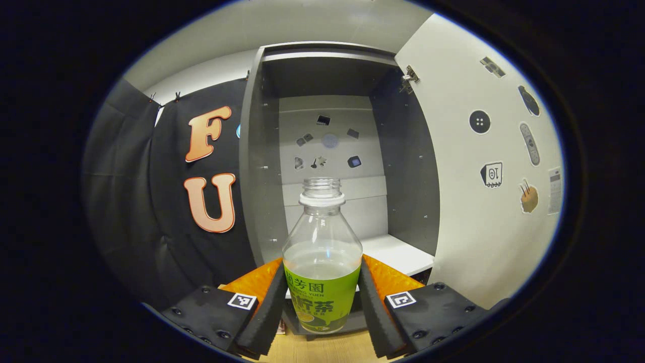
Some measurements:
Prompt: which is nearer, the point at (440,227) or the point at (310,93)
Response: point at (440,227)

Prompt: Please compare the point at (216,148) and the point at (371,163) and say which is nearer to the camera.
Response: point at (371,163)

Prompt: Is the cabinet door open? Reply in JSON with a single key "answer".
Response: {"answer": "yes"}

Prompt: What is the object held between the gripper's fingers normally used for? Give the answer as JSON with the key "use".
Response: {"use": "holding a drink"}

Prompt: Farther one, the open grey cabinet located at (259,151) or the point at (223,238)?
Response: point at (223,238)

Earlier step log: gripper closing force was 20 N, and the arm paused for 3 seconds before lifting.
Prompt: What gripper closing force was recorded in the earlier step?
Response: The recorded gripper closing force was 20 N.

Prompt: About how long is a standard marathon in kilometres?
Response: About 42 kilometres

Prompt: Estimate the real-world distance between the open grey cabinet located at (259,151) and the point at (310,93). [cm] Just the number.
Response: 41.2

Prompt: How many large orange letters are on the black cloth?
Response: There are two large letters on the black cloth.

